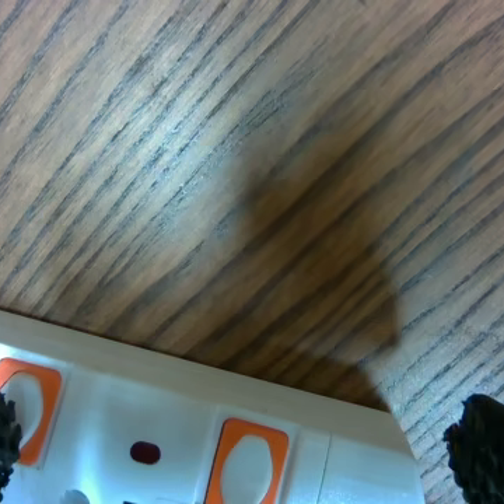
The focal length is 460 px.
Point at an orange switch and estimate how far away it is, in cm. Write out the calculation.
Position in the image: (248, 455)
Opposite edges: (215, 459), (282, 476)
Span in the image = sqrt((282 - 215)^2 + (476 - 459)^2) = 69 px
Physical span ≈ 1.5 cm
Distance from the camera = focal length * physical span / span in the image = 460 * 1.5 / 69 = 10.0 cm
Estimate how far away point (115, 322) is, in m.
0.120
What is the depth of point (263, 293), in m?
0.116
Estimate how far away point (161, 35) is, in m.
0.106
